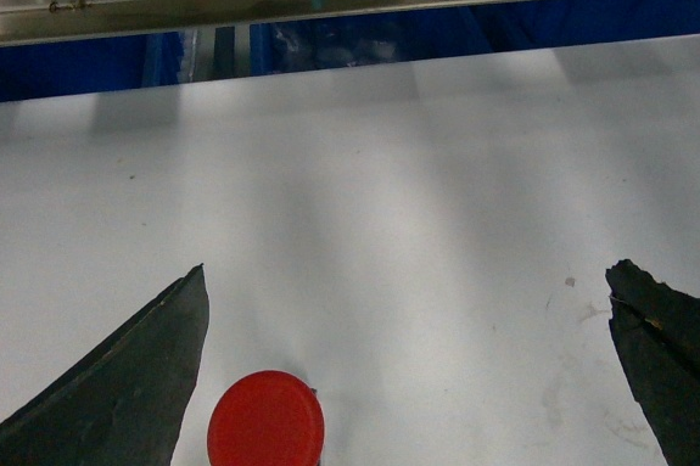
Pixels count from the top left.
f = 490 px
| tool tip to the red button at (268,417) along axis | 0.021 metres. |
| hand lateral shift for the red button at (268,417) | Left: 0.038 metres. |
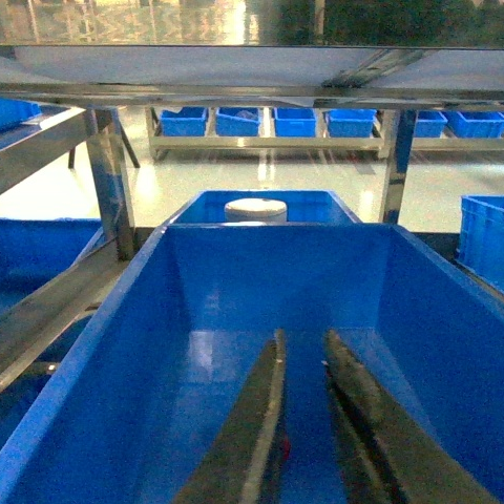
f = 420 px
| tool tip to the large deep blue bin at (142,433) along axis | 0.200 metres. |
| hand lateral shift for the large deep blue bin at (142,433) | Left: 0.128 metres. |
